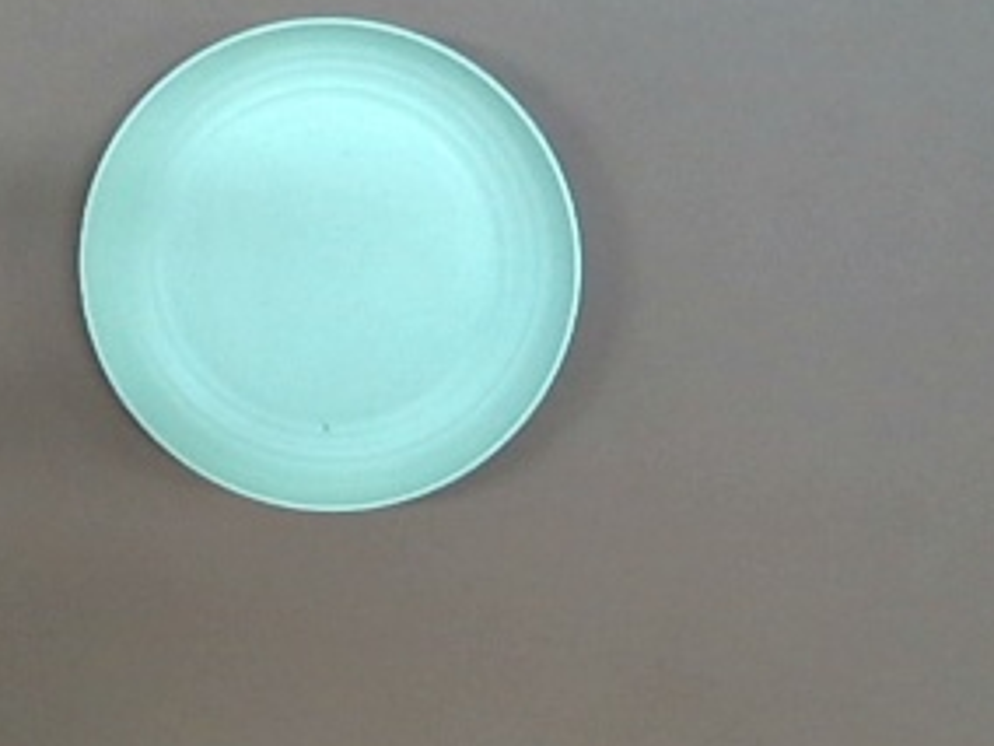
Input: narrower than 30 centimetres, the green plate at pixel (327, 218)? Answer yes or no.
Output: Yes.
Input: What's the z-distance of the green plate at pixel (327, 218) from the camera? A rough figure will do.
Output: Approximately 0.62 metres.
